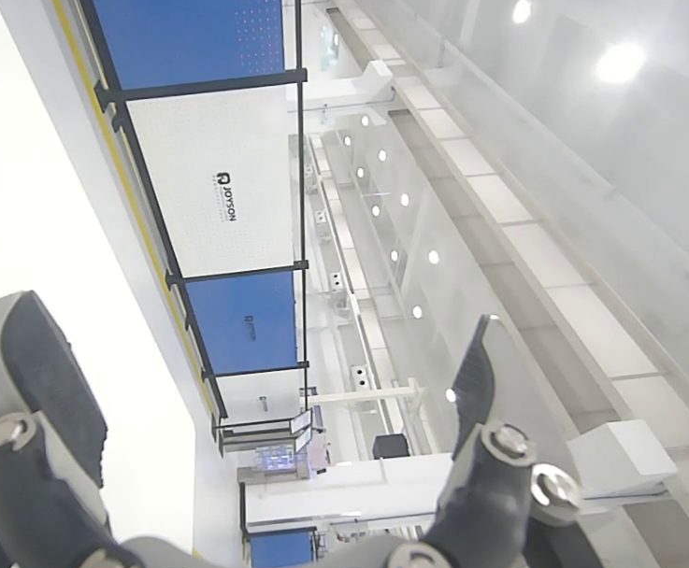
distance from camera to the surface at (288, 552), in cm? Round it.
The depth is 475cm.

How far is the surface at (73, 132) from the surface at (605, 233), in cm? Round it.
The distance is about 494cm.

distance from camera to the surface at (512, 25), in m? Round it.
That's 5.71m.

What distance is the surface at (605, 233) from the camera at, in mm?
I'd estimate 4853mm.

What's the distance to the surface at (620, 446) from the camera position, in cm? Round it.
The depth is 384cm.

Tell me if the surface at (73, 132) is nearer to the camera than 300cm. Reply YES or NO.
YES

